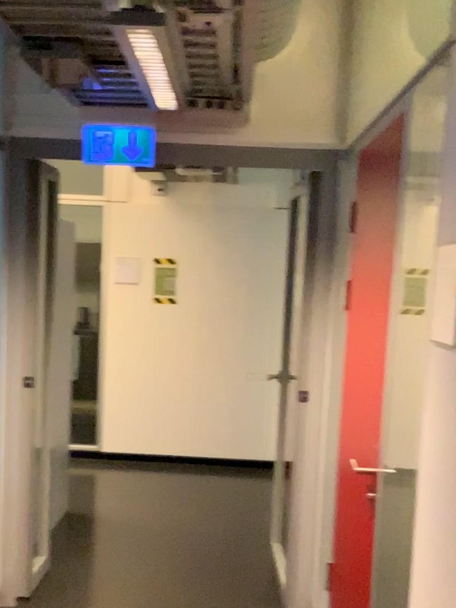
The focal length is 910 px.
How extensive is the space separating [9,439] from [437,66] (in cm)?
248

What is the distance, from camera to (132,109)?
3.86 meters

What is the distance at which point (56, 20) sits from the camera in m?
2.66

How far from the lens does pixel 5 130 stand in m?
4.09

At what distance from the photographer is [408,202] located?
2564mm

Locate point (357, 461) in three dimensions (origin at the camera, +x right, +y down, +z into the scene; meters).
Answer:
(0.46, 0.57, 3.25)

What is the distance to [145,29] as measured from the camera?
269 centimetres

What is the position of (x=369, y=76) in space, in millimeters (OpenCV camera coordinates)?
(619, -994, 4076)

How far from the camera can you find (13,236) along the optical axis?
4048 millimetres

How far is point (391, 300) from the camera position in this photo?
2.60 m

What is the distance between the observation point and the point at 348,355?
147 inches

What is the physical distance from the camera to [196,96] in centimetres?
346

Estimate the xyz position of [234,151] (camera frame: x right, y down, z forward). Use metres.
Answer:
(0.03, -0.68, 4.13)
